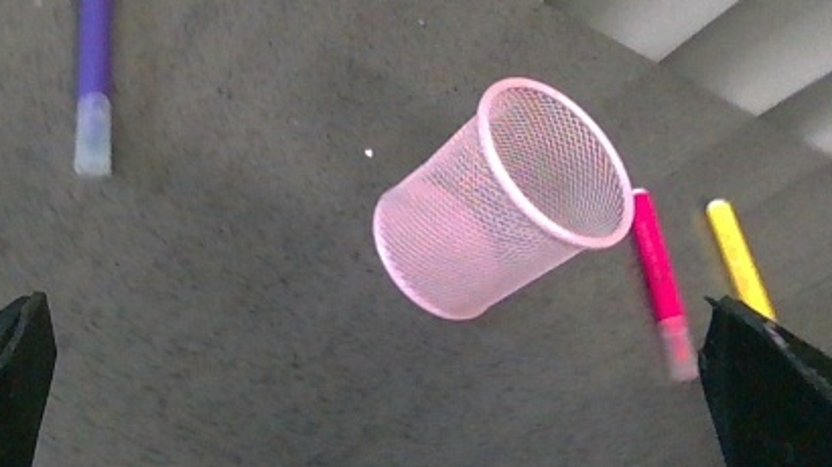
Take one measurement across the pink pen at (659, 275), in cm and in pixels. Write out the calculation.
Real size ≈ 13.3 cm
Endpoints: (637, 189), (687, 381)
Apparent size = √((687 − 637)² + (381 − 189)²) = 198 px
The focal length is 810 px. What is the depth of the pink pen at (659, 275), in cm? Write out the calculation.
Depth = focal length × real size / apparent size = 810 × 13.3 / 198 = 54.4 cm
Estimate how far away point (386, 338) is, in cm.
39.0
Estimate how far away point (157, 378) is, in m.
0.32
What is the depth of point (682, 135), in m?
0.66
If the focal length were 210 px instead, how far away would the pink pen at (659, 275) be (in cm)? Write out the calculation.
Depth = focal length × real size / apparent size = 210 × 13.3 / 198 = 14.1 cm
